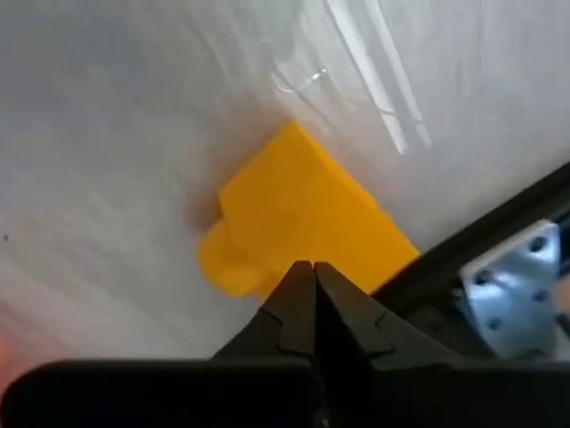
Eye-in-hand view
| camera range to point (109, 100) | 4 inches |
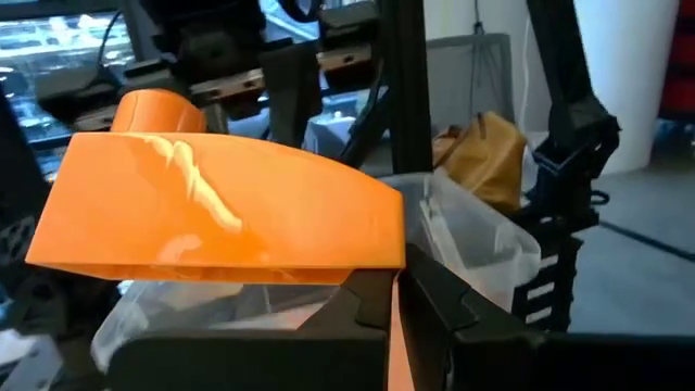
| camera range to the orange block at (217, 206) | 4 inches |
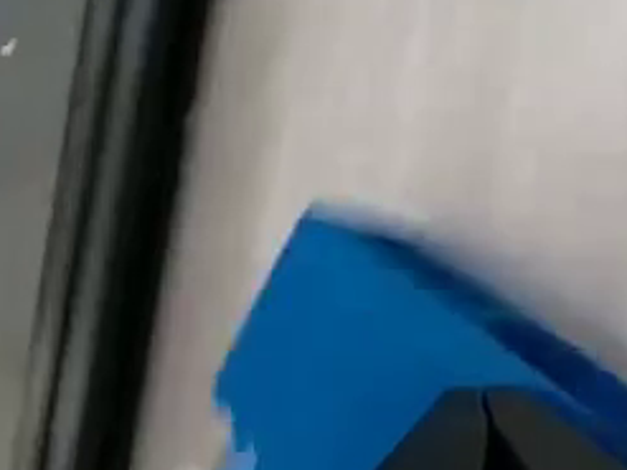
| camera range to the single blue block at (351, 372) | 5 inches |
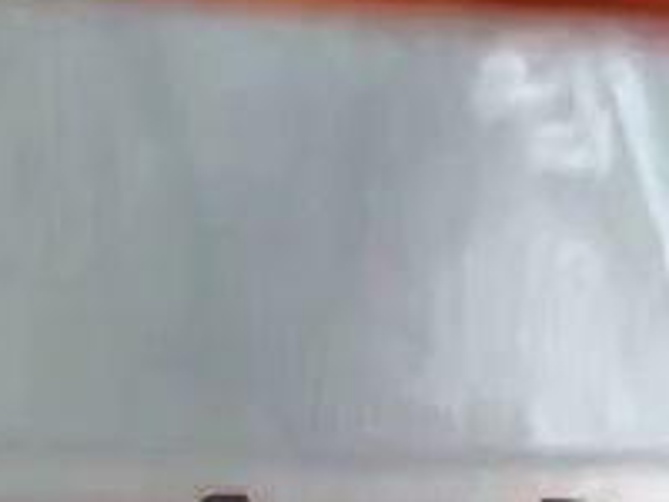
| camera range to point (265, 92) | 15 inches |
